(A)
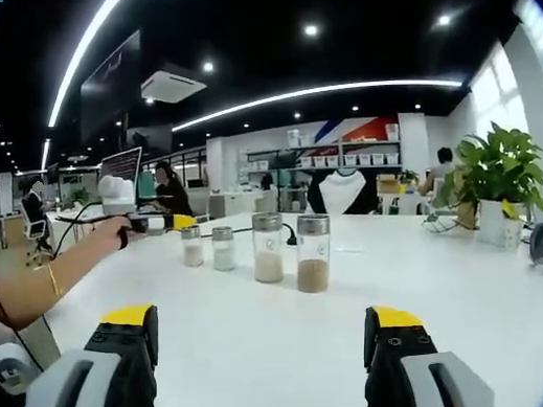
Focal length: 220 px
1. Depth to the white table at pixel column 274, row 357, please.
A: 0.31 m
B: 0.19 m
B
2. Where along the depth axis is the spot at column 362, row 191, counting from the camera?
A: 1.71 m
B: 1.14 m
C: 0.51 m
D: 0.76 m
B
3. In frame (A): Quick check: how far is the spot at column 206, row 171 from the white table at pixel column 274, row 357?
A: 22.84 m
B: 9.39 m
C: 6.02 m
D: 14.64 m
C
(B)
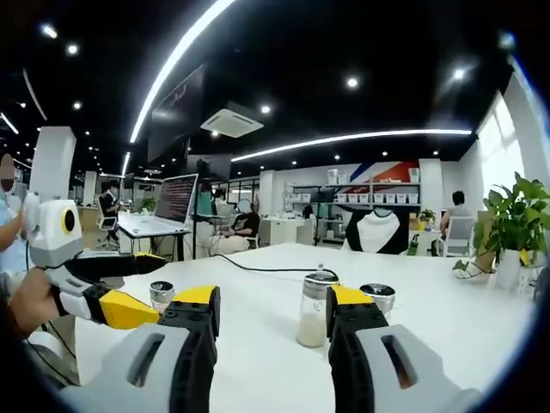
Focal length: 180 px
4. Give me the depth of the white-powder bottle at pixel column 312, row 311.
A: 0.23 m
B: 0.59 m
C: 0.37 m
A
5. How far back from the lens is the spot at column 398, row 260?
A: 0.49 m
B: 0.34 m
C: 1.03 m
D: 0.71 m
D
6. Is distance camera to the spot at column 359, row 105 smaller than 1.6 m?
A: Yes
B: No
B
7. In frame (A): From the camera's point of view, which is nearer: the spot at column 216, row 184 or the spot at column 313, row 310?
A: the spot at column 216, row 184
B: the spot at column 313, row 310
B
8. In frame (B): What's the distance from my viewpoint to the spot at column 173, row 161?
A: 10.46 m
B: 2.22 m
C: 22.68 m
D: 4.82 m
D
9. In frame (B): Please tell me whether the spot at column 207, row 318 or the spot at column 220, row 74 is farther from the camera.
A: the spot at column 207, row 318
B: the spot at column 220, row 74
B
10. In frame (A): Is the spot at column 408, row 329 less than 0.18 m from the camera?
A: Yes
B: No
A
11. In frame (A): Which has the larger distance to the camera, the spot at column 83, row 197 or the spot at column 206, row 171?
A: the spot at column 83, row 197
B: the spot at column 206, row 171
B
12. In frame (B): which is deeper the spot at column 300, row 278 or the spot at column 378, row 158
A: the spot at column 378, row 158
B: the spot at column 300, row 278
A
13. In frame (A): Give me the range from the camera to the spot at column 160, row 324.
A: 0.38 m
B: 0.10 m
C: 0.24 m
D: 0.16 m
C
